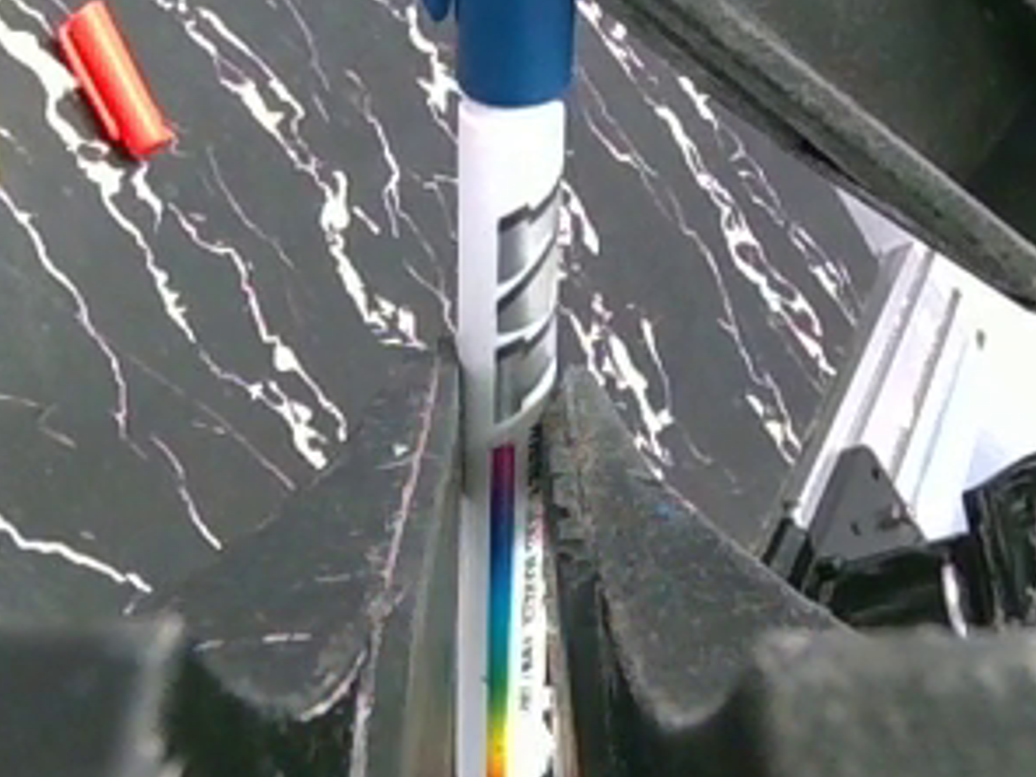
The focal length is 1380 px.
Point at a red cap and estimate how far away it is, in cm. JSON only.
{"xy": [110, 78], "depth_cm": 35.8}
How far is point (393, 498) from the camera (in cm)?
10.4
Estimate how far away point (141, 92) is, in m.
0.363
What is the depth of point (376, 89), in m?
0.454
